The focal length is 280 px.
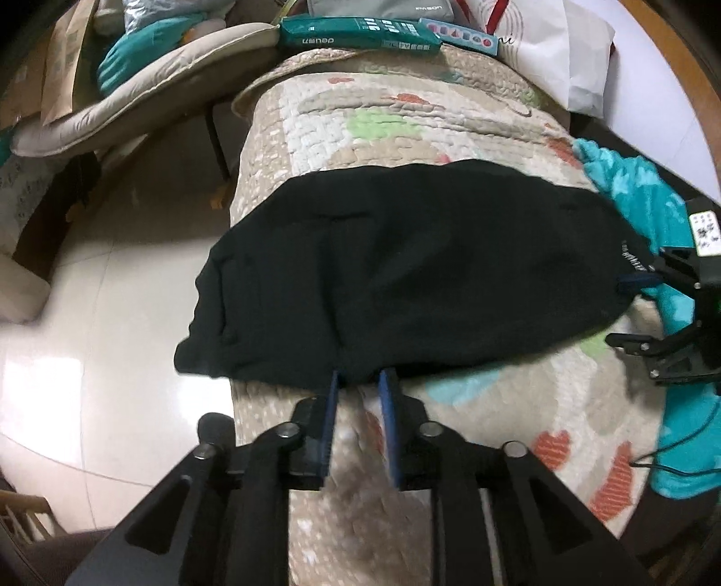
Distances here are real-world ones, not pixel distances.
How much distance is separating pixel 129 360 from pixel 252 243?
51.9 cm

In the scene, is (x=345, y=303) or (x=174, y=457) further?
(x=174, y=457)

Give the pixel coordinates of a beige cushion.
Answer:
[157,76]

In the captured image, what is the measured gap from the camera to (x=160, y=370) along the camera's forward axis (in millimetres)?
447

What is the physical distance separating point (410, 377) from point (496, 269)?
105 millimetres

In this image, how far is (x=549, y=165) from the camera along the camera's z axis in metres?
0.328

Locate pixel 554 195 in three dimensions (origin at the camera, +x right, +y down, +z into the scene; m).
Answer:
(0.215, -0.119, 0.234)

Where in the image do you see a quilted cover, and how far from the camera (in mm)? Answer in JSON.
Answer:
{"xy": [405, 112], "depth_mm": 300}

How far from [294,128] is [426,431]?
324 mm

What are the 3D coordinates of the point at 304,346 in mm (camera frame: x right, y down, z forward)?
(-32, 25, 157)

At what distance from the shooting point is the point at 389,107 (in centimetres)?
30.0

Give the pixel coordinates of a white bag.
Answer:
[563,59]

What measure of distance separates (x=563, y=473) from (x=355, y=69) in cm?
65.5

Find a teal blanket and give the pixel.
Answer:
(631, 189)

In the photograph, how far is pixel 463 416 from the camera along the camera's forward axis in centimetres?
14.7

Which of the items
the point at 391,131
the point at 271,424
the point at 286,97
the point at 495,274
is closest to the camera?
the point at 271,424

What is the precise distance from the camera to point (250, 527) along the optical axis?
0.136ft

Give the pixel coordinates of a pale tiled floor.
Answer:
(112, 293)

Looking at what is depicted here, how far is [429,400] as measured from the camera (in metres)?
0.151

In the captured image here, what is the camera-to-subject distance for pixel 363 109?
29.4 cm

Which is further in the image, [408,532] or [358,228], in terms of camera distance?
[358,228]

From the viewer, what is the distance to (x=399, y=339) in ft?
0.510
